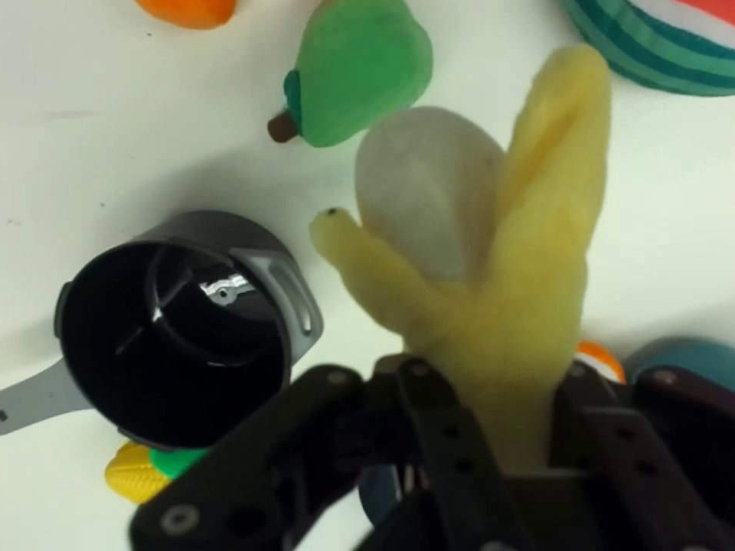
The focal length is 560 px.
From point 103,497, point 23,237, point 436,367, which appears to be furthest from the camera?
point 103,497

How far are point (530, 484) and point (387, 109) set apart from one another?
0.20 metres

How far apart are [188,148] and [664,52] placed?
0.25m

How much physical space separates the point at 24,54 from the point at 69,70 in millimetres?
24

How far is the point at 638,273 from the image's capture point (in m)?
0.34

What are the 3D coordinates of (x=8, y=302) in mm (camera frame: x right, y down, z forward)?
(-228, 17, 351)

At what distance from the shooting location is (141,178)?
324 mm

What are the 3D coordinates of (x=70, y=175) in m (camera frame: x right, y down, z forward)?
(-0.173, -0.058, 0.323)

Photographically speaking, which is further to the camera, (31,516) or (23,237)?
(31,516)

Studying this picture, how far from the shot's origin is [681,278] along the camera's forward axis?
1.122ft

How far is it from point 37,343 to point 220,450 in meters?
0.32

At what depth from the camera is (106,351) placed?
0.979 feet

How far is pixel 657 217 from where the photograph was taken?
330 mm

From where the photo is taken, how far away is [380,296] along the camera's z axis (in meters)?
0.15

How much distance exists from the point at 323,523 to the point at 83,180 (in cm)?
28.3

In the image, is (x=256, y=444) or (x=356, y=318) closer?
(x=256, y=444)

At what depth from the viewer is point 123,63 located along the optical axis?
0.996 ft

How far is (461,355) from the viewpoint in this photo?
136 millimetres

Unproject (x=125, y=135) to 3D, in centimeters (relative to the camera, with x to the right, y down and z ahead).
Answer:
(-13.8, -7.9, 31.6)

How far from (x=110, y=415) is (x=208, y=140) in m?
0.16

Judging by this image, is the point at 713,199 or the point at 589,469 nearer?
the point at 589,469

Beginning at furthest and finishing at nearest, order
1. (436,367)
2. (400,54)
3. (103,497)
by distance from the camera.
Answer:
(103,497)
(400,54)
(436,367)

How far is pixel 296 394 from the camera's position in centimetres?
11.6
